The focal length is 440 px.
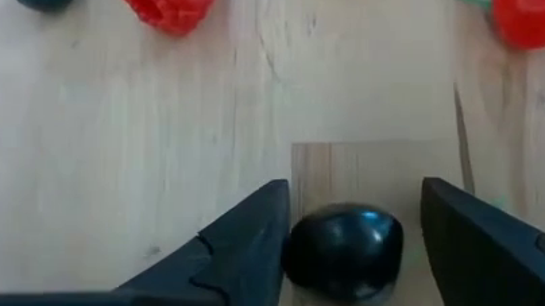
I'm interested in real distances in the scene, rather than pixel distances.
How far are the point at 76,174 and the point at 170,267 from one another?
0.060 m

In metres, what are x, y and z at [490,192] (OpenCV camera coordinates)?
(0.055, 0.010, 0.107)

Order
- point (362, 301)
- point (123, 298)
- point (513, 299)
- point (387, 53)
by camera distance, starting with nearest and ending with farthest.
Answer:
point (123, 298), point (513, 299), point (362, 301), point (387, 53)

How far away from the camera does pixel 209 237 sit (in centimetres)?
7.7

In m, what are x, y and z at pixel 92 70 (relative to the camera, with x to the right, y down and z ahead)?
(-0.047, -0.022, 0.120)

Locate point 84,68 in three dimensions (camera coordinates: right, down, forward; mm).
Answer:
(-49, -22, 120)

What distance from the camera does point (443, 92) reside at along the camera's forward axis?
0.112 m

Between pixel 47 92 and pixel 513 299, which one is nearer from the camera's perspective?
pixel 513 299

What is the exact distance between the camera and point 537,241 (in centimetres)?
7.0

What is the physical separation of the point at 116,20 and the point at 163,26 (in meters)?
0.020

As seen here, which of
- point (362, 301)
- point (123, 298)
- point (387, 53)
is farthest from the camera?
point (387, 53)

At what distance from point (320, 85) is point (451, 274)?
0.183 feet

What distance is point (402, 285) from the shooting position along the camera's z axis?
10.6 centimetres

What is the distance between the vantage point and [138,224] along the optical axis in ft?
0.372

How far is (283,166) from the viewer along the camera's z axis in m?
0.113

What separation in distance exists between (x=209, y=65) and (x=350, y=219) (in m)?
0.056

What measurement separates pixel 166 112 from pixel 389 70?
0.059m

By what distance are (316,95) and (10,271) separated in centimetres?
8.6

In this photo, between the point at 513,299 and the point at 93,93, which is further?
the point at 93,93

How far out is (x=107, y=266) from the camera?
11.2cm

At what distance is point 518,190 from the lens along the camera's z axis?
0.107 m

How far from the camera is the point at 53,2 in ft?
0.385

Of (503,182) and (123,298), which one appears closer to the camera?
(123,298)
